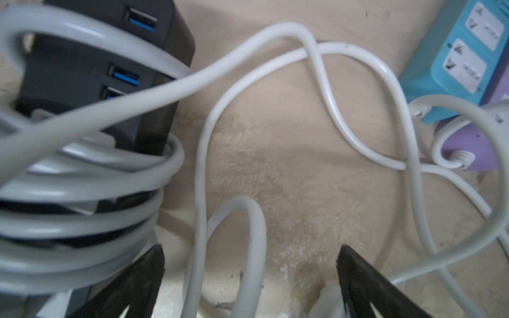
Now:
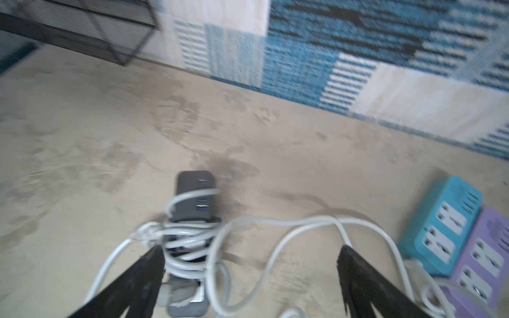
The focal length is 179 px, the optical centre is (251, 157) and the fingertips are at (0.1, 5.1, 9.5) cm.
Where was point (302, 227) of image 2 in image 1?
[255, 73]
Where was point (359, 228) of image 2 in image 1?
[345, 64]
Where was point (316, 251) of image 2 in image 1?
[281, 111]
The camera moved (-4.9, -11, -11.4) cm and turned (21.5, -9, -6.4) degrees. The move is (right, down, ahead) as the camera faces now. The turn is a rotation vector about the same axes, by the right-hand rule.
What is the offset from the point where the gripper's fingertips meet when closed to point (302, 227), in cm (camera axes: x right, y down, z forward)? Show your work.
Match in image 1: (255, 73)
Lens distortion: small, but non-square pixels can throw off triangulation
Depth ≈ 28.3 cm
Right of the camera ≈ 8.1 cm
Down from the camera ≈ 10.4 cm
From the fingertips = (right, down, depth) − fingertips = (8.1, 10.4, 28.3) − (0.1, 5.1, 9.5) = (8.0, 5.3, 18.8) cm
Between the fingers? no
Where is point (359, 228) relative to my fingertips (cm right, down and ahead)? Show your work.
Match in image 1: (345, 64)
Lens distortion: small, but non-square pixels can throw off triangulation
Depth ≈ 28.7 cm
Right of the camera ≈ 17.2 cm
Down from the camera ≈ 10.7 cm
From the fingertips = (right, down, depth) − fingertips = (17.2, 10.7, 28.7) − (0.1, 5.1, 9.5) = (17.1, 5.6, 19.2) cm
Between the fingers? no
